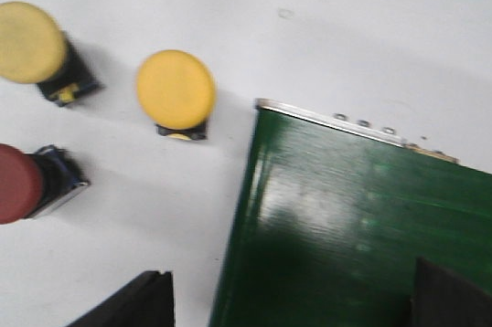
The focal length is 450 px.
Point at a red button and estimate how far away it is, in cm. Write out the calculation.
Pixel: (21, 177)
Edges: (21, 152), (21, 217)
Size in pixels = 217 - 152 = 65 px
Physical size ≈ 3.1 cm
Distance = focal length · physical size / size in pixels = 450 · 3.1 / 65 = 21.5 cm
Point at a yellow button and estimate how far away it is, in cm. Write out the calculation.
Pixel: (176, 89)
Edges: (175, 50), (175, 129)
Size in pixels = 129 - 50 = 79 px
Physical size ≈ 3.9 cm
Distance = focal length · physical size / size in pixels = 450 · 3.9 / 79 = 22.2 cm
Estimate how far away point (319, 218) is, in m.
0.24
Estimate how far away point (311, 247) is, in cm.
24.0
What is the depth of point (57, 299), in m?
0.29
